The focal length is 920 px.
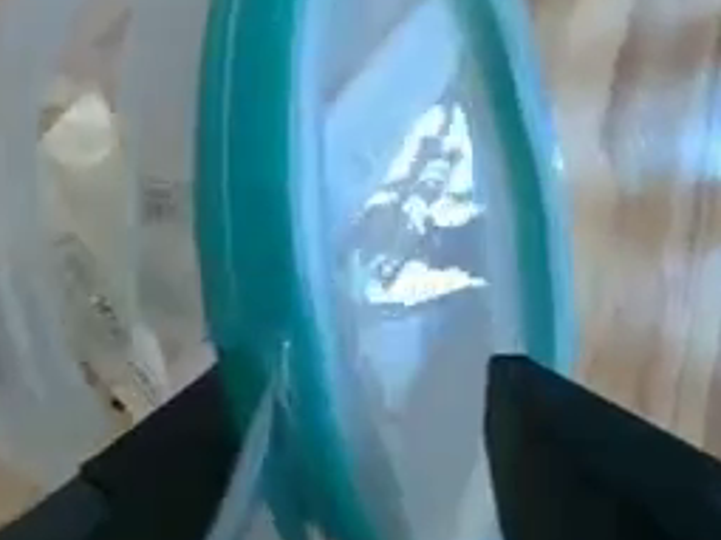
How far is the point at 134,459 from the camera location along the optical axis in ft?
0.25

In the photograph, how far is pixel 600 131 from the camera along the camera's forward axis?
470mm

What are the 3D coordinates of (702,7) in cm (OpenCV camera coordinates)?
(23.3, -18.1, 63.8)

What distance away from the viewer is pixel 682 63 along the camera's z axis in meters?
0.59

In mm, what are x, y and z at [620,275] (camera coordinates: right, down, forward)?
(131, 2, 476)

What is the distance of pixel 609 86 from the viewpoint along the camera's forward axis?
1.584ft

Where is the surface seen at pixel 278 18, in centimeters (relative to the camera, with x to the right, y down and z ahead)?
(-0.9, -2.8, 9.9)

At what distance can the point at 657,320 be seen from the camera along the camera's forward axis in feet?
1.68

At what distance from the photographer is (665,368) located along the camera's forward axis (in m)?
0.52

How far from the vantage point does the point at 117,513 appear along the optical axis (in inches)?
2.61

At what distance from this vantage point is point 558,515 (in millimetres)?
87

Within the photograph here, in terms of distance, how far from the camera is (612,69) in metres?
0.49

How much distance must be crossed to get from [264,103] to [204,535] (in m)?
0.05
